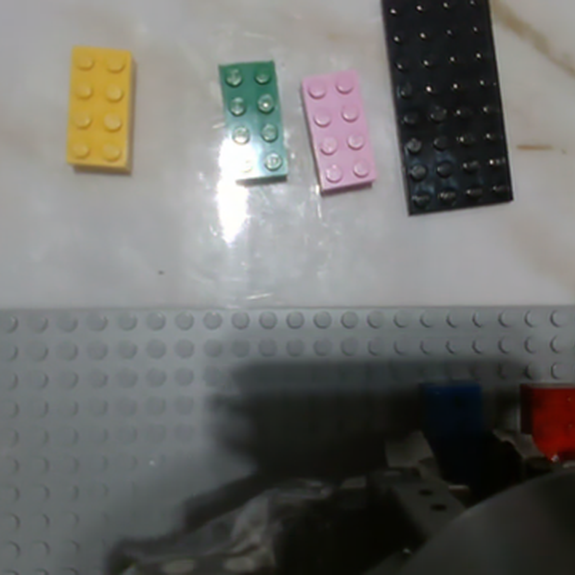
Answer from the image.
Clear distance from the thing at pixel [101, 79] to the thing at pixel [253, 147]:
2 cm
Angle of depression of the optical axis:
87 degrees
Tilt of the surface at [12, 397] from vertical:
90 degrees
